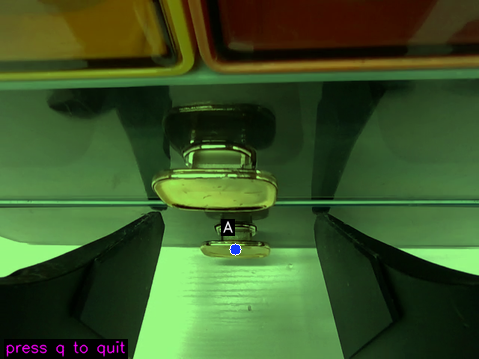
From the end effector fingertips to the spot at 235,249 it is 2.9 cm.
